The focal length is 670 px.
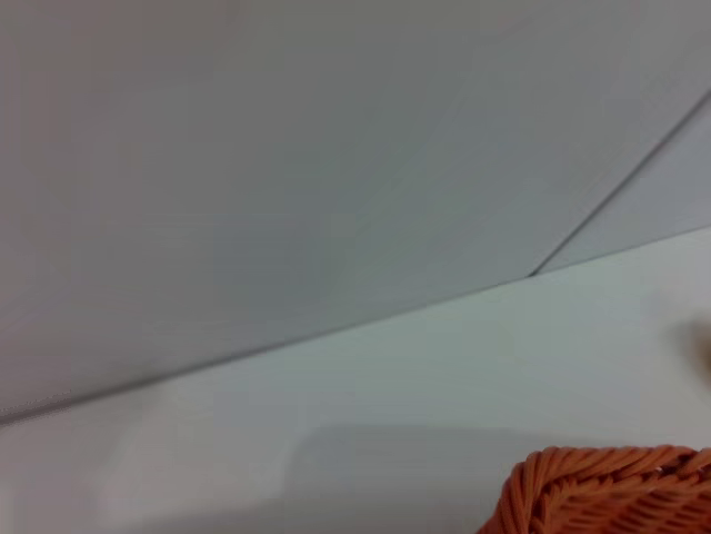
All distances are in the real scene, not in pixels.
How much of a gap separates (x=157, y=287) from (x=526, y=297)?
0.247m

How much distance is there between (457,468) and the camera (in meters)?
0.338

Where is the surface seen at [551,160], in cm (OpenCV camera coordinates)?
(9.1, -4.9, 30.5)

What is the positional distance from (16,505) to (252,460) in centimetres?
9.7

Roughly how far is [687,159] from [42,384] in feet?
1.127

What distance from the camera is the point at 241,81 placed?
17.9 cm

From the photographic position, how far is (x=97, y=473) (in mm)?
287

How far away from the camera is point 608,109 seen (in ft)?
0.947

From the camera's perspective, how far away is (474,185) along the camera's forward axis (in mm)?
290

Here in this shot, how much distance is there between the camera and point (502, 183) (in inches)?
11.87

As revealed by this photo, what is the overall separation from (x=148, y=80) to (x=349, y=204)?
0.105 m

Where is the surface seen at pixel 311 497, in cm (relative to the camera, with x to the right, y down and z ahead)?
(-1.7, 10.3, 30.8)

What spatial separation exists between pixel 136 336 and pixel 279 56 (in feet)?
0.460

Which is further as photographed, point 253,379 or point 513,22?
point 253,379

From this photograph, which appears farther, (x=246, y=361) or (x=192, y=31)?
(x=246, y=361)

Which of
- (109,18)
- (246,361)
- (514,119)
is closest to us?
(109,18)

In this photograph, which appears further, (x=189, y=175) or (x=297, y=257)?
(x=297, y=257)

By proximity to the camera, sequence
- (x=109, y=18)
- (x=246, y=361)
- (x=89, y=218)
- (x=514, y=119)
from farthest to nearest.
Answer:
(x=246, y=361) → (x=514, y=119) → (x=89, y=218) → (x=109, y=18)

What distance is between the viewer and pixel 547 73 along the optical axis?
0.797 ft

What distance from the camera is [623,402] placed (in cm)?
39.4

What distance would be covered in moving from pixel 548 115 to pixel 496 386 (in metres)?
0.163

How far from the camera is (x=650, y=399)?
400 mm

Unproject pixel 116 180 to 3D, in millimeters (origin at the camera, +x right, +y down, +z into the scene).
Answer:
(-65, -25, 190)
